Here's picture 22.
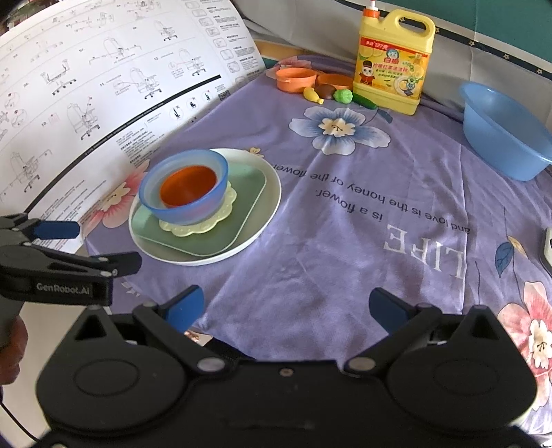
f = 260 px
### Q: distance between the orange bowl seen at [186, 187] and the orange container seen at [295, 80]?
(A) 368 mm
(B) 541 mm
A

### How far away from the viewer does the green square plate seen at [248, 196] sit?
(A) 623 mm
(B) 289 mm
B

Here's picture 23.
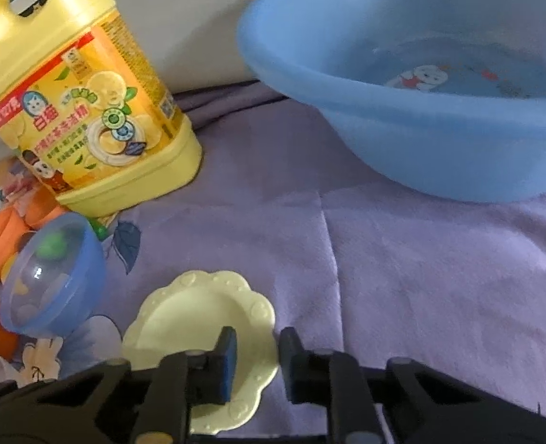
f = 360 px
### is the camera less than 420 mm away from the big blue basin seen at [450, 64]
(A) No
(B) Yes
B

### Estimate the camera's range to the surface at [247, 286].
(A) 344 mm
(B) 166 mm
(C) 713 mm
B

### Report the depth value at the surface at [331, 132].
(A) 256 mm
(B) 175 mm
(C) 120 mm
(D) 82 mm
A

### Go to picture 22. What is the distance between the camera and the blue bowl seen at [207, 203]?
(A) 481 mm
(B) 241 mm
B

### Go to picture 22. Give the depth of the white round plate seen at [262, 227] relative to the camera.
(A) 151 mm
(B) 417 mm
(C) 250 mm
C

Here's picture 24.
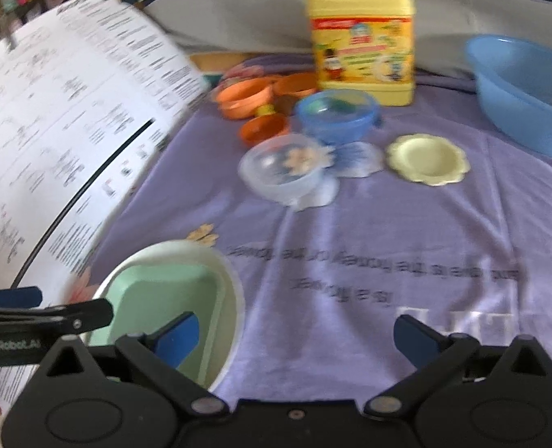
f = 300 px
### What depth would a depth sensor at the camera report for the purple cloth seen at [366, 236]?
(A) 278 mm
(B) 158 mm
A

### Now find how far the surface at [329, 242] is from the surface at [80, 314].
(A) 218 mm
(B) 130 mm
A

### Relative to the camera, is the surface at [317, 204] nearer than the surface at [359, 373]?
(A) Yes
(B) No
B

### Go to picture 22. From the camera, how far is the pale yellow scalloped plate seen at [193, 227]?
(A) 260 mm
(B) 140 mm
A

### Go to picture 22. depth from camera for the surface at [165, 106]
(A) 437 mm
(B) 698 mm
A

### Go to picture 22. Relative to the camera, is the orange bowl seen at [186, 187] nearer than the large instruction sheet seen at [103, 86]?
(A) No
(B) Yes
B

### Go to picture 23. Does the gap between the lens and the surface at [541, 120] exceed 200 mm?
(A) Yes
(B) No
B

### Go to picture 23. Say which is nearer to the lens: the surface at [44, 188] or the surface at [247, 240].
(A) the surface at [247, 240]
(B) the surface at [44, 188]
A

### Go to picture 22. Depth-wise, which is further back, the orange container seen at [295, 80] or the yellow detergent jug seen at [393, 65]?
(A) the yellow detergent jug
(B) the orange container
B

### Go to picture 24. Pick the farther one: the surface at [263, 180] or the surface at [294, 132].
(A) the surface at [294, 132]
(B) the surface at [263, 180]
A

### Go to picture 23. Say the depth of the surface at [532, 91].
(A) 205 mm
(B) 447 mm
A

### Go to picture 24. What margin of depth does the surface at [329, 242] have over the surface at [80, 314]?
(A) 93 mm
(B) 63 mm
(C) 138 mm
C

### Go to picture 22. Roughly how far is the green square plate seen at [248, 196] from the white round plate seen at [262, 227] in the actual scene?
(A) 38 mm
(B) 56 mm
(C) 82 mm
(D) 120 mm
B

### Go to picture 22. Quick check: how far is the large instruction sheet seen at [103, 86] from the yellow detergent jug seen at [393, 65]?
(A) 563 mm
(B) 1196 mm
A

